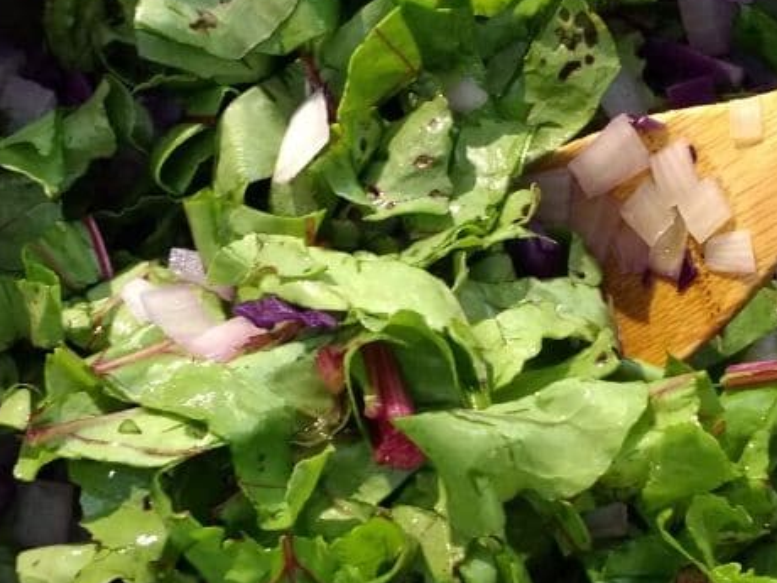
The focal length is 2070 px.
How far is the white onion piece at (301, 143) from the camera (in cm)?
48.1
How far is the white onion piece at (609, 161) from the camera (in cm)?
49.6
